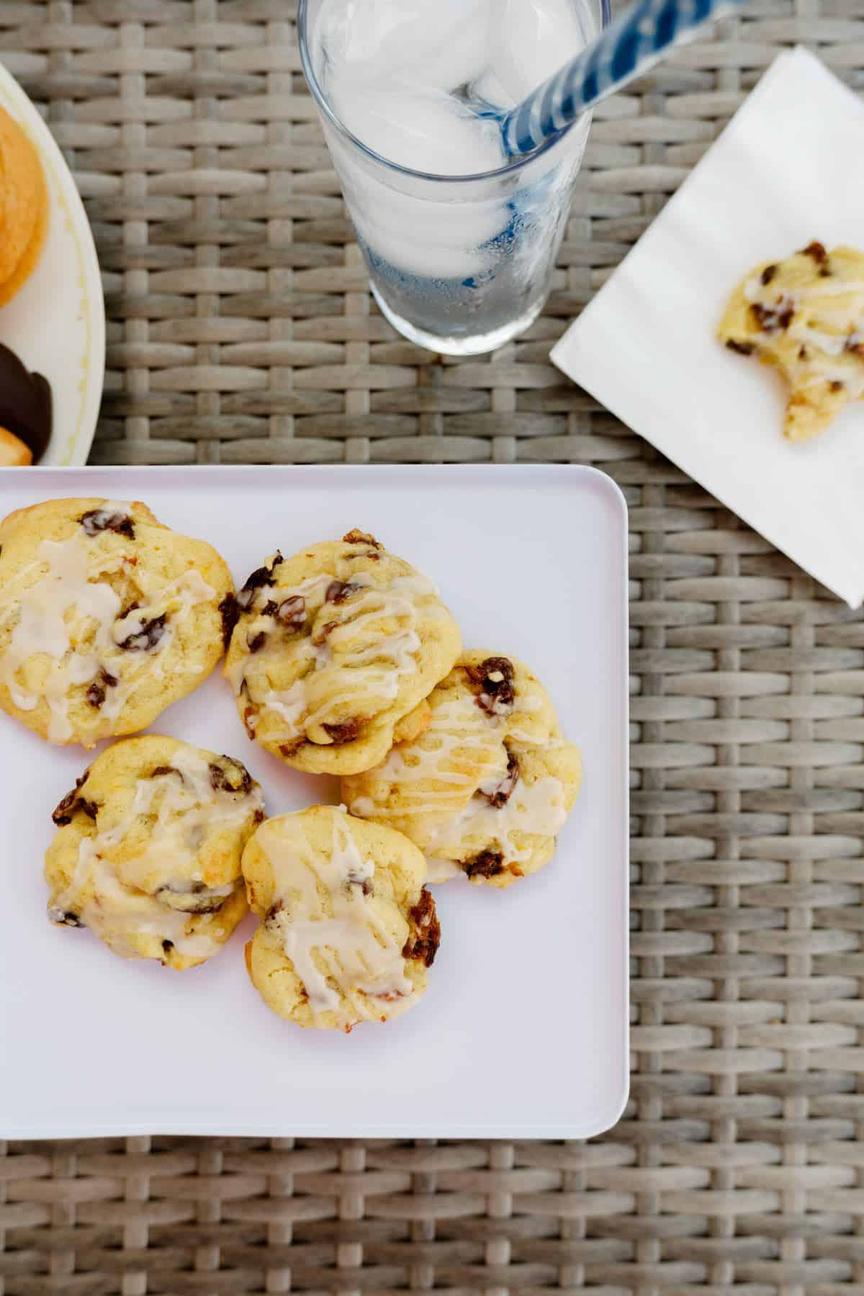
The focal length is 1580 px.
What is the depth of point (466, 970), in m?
0.442
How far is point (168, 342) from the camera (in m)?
0.522
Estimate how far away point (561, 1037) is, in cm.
44.3
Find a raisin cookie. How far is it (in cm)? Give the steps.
Pixel: (337, 654)
Opposite edges: (275, 754), (394, 557)
Size in the image = √((394 − 275)² + (754 − 557)²) = 230 px
Actual size ≈ 6.2 cm
Distance from the camera = focal length × actual size ÷ size in the image = 1580 × 6.2 ÷ 230 = 42.6 cm
